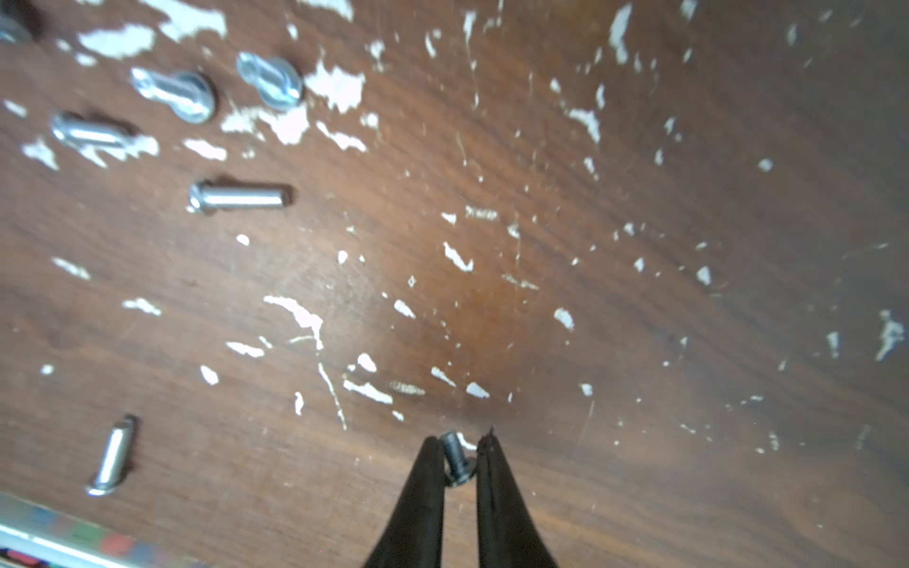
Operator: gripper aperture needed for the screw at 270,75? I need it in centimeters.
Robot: 1.1
